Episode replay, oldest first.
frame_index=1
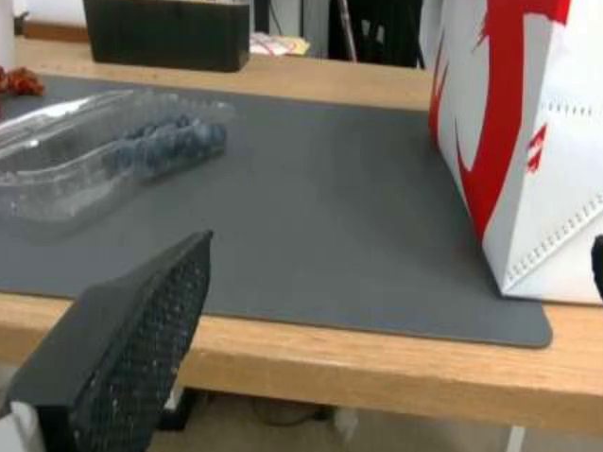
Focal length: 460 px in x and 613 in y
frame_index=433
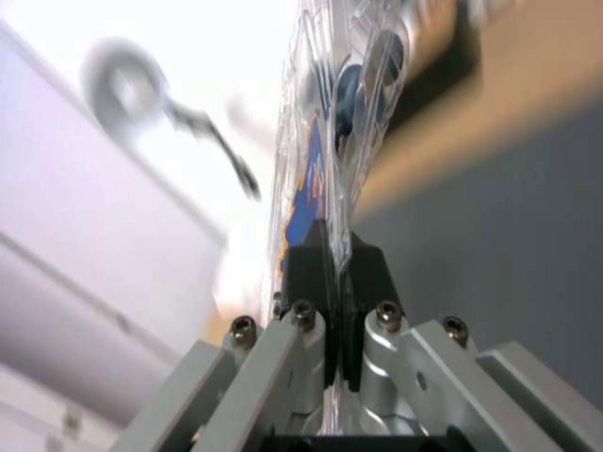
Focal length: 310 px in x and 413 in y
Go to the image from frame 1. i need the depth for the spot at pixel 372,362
Looks like 23.7 cm.
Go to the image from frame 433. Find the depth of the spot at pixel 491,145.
It's about 34.3 cm away.
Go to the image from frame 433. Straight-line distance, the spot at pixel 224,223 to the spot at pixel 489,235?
Approximately 102.8 cm.
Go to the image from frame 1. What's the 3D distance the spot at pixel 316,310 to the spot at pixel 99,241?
I'd say 16.1 cm.
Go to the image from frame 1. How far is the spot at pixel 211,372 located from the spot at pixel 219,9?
I'd say 55.1 cm.
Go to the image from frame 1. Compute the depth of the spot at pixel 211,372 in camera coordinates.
Somewhere near 25.1 cm.
